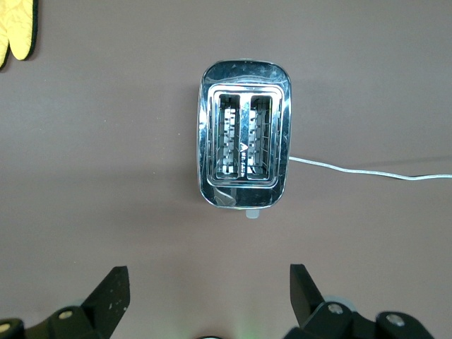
> How far is the toaster near x=244, y=145 in front of your fingers, counting only the direction they point (millimetres)? Format: JSON
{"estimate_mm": 304}
> Is the gripper pointing at the toaster near x=244, y=145 tightly enough, meaning within 37 mm? Format: JSON
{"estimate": false}
